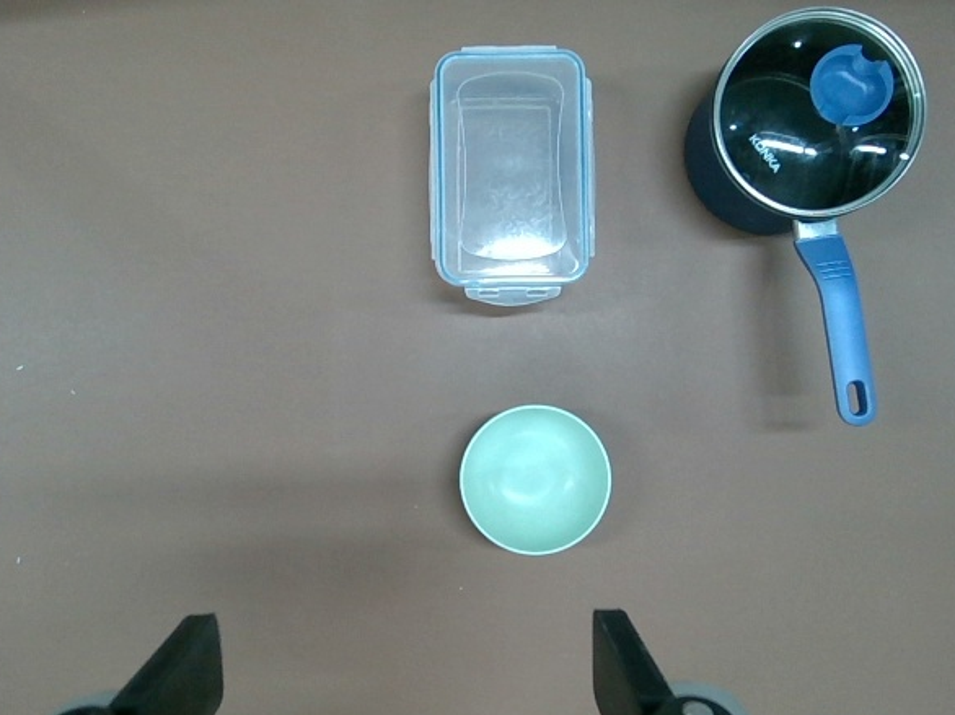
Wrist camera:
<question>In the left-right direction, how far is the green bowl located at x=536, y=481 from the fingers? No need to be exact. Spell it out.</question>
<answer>Right ninety-eight millimetres.</answer>
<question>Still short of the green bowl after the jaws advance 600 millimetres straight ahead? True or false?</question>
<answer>False.</answer>
